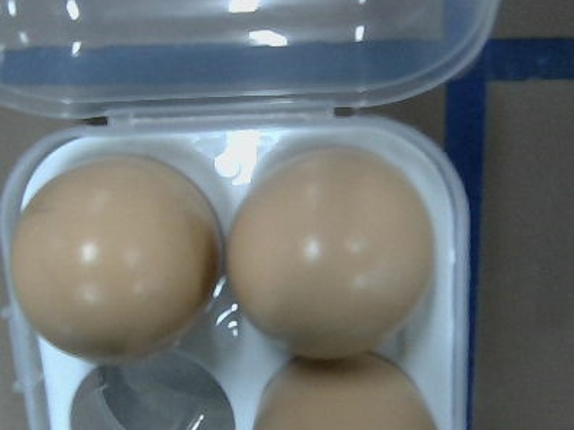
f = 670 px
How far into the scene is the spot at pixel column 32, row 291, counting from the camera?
approximately 12.5 cm
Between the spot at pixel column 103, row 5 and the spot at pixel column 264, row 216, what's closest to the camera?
the spot at pixel column 264, row 216
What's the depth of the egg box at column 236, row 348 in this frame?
approximately 15.5 cm
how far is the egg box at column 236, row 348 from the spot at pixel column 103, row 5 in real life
approximately 9.3 cm
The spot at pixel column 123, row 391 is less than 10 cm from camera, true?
no
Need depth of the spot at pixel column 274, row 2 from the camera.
approximately 16.9 cm
